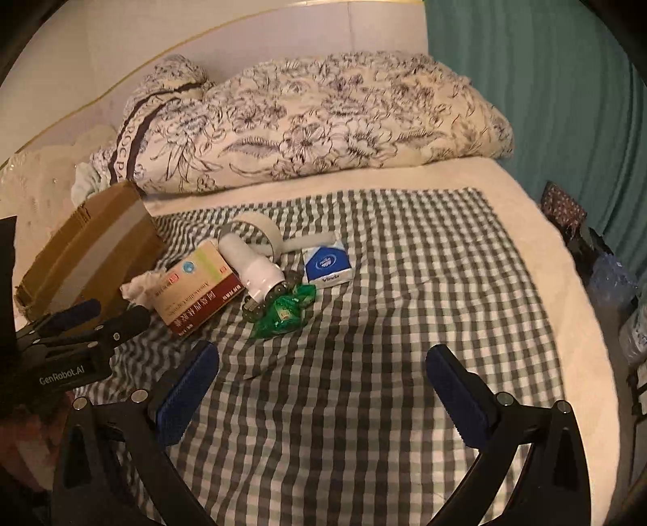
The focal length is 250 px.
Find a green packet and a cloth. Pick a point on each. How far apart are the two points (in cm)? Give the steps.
Green packet: pixel (284, 317), depth ≈ 24.1 cm
Cloth: pixel (324, 422), depth ≈ 18.5 cm
Offset across the image ≈ 9.3 cm
Depth offset = 24.1 - 18.5 = 5.6 cm
Distance = √(offset across the image² + depth offset²) = √(9.3² + 5.6²) = 10.9 cm
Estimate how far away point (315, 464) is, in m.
0.160
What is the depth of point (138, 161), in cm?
45.7
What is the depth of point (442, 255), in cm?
28.9
